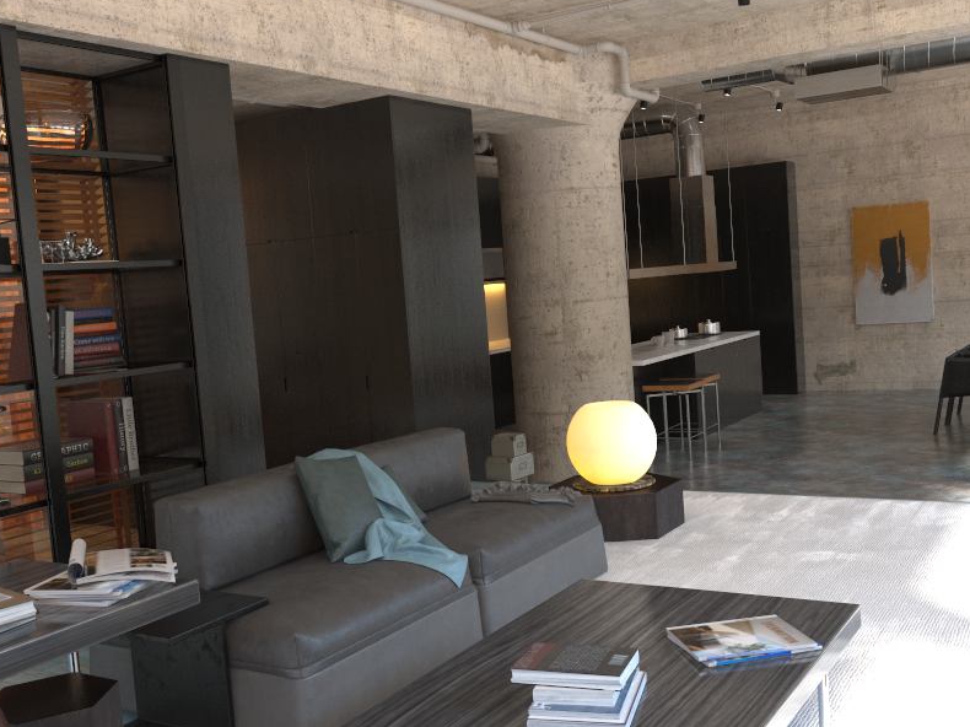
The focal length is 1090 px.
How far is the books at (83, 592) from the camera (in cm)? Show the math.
Edges: (30, 587), (131, 589)
Actual span ≈ 28.0 cm
Apparent span = √((131 - 30)² + (589 - 587)²) = 101 px
Depth = focal length · actual span / apparent span = 1090 · 28.0 / 101 = 302.2 cm
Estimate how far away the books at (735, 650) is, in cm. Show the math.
Edges: (683, 649), (821, 649)
Actual span ≈ 37.0 cm
Apparent span = 821 - 683 = 138 px
Depth = focal length · actual span / apparent span = 1090 · 37.0 / 138 = 292.2 cm
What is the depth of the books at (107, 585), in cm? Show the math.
Edges: (40, 582), (171, 581)
Actual span ≈ 36.4 cm
Apparent span = √((171 - 40)² + (582 - 581)²) = 131 px
Depth = focal length · actual span / apparent span = 1090 · 36.4 / 131 = 302.9 cm
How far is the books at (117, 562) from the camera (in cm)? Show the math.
Edges: (70, 563), (175, 564)
Actual span ≈ 29.8 cm
Apparent span = √((175 - 70)² + (564 - 563)²) = 105 px
Depth = focal length · actual span / apparent span = 1090 · 29.8 / 105 = 309.4 cm
